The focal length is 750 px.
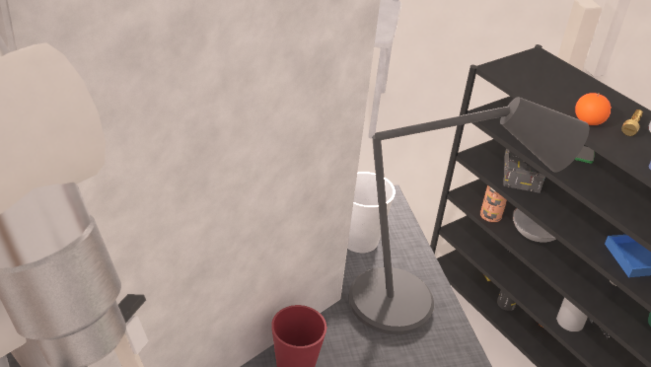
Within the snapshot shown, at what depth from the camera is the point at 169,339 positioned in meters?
0.917

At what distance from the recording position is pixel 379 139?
1.002 m

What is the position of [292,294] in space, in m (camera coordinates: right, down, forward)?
(-0.048, 0.159, 1.074)

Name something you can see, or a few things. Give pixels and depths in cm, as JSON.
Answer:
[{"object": "cup", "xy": [297, 332], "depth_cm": 107.7}]

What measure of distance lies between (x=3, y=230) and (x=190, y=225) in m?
0.405

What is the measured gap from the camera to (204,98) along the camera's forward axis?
29.49 inches

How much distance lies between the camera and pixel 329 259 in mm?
1101

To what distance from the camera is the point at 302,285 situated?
1082 mm

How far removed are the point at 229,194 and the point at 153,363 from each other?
0.240 meters

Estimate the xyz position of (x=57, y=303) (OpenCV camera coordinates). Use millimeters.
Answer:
(-164, 73, 456)

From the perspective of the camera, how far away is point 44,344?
48.0 cm

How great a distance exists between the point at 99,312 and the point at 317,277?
644 mm

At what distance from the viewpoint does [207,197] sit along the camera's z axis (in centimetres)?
83.2

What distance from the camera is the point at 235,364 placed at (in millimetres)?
1060
